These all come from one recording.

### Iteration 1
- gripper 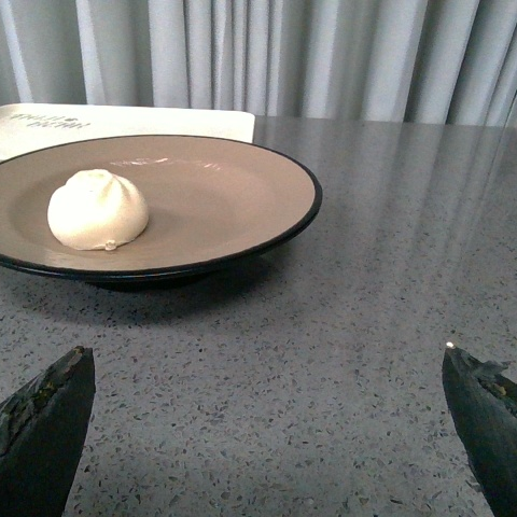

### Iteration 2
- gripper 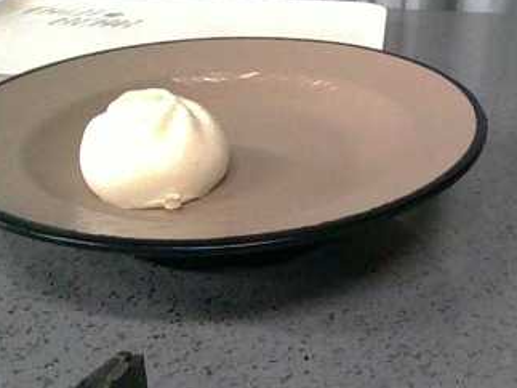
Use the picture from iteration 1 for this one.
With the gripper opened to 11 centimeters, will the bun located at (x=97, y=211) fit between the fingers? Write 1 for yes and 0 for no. 1
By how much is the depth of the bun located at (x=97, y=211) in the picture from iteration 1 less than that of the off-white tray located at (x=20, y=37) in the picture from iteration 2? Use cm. 32.8 centimeters
